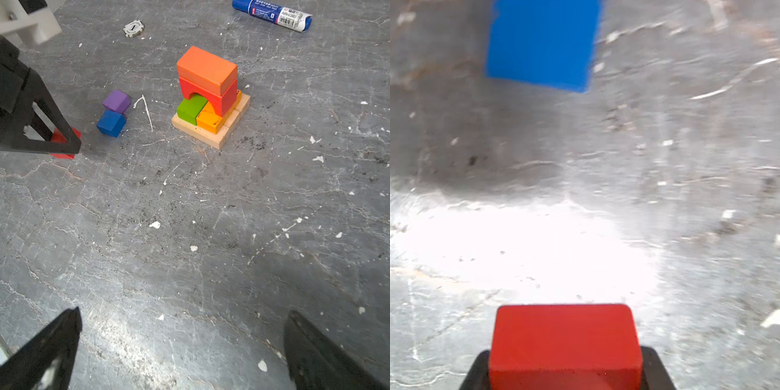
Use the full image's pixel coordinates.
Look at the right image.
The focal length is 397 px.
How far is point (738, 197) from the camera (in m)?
0.158
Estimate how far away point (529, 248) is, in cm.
14.4
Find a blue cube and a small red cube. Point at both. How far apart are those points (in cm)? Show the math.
Blue cube: at (544, 24), depth ≈ 10.8 cm
Small red cube: at (562, 338), depth ≈ 8.2 cm
Gap in the image plane ≈ 6.8 cm
Depth gap = 10.8 - 8.2 = 2.6 cm
Distance = √(gap in the image plane² + depth gap²) = √(6.8² + 2.6²) = 7.3 cm
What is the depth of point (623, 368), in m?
0.077
